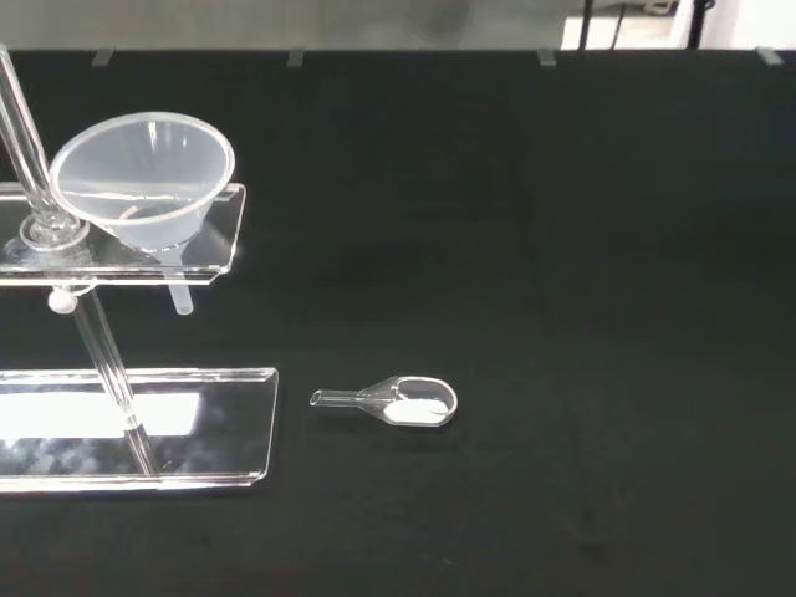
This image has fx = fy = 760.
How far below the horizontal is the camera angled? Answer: 45°
